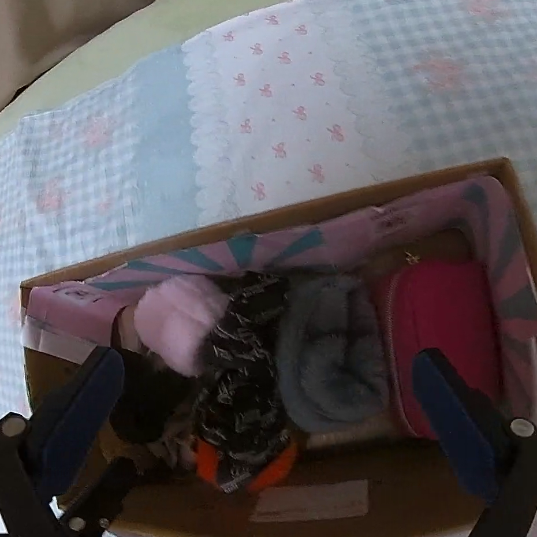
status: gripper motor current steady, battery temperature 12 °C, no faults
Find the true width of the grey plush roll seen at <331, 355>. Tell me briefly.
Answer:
About 5.6 cm across.
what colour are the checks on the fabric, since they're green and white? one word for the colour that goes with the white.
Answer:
blue
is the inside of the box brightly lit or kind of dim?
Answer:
it's kind of dim and shadowy in there.
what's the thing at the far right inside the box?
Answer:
it's a dark pink pouch-like item with rounded corners.
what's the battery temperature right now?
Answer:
the battery is at 12 °C.
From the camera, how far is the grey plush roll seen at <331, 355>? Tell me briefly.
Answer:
I'd estimate 17.4 cm.
